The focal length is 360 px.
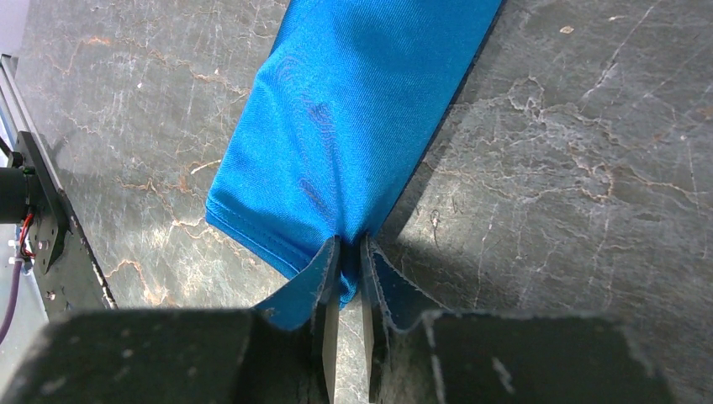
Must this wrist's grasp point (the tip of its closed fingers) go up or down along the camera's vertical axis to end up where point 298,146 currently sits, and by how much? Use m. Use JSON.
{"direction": "up", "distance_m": 0.042}

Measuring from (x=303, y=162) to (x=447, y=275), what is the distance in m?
0.076

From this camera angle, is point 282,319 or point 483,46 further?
point 483,46

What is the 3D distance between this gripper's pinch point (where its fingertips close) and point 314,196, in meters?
0.026

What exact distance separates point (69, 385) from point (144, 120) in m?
0.296

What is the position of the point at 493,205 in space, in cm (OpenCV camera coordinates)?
(4.8, 0.1, 12.5)

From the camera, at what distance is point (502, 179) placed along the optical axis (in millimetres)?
124

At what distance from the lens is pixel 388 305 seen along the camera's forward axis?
0.259 ft

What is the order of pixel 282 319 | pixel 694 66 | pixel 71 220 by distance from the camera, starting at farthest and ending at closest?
pixel 71 220 > pixel 694 66 > pixel 282 319

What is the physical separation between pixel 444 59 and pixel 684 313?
103 millimetres

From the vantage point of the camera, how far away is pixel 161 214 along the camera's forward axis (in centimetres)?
25.8

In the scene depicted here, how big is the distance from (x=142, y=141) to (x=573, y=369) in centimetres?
31.4

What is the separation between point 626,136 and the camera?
0.104 meters

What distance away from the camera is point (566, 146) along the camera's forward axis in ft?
0.370

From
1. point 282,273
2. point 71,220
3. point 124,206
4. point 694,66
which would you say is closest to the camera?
point 694,66

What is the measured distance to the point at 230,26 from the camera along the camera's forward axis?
0.217 m

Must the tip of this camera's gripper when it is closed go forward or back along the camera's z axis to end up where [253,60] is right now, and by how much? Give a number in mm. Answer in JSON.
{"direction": "forward", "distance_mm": 54}

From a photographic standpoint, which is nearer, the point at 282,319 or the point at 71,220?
the point at 282,319

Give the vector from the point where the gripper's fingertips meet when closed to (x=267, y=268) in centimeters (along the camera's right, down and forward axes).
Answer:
(-4.4, 1.8, 4.1)

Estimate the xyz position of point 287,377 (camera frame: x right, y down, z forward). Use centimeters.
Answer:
(-1.0, 2.6, 5.4)

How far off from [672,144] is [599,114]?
19 mm

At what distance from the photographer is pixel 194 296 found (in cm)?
23.0

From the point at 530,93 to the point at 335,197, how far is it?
80 millimetres

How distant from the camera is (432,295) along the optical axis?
137 mm

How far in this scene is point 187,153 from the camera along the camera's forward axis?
9.48 inches

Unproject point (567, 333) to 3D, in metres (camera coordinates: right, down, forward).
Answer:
(0.019, 0.012, 0.032)

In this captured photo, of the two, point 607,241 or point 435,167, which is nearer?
point 607,241
